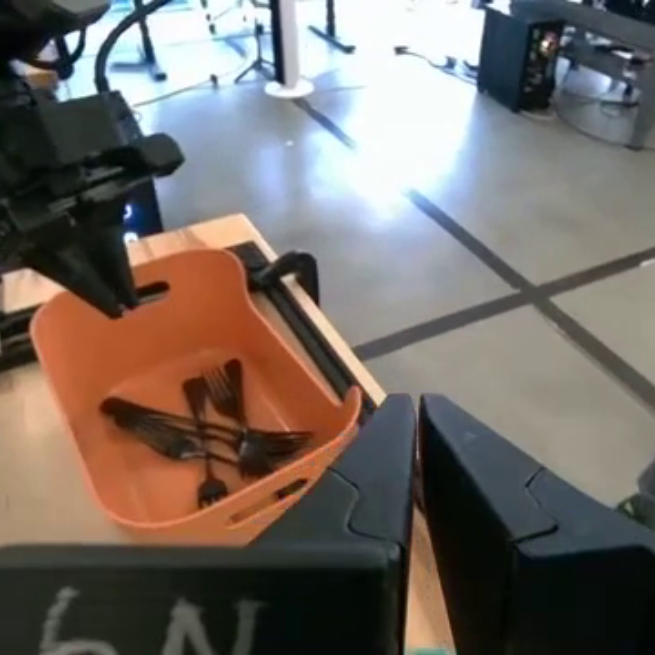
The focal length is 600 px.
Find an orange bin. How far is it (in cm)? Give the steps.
Location: (128, 357)
Edges: (89, 477), (262, 317)
Apparent size = √((262 − 89)² + (477 − 317)²) = 236 px
Actual size ≈ 20.5 cm
Depth = focal length × actual size / apparent size = 600 × 20.5 / 236 = 52.1 cm
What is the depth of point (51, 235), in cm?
36.2
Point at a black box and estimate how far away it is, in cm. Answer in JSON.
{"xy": [521, 30], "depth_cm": 336.6}
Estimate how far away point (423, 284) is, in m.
2.192
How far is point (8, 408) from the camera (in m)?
0.573
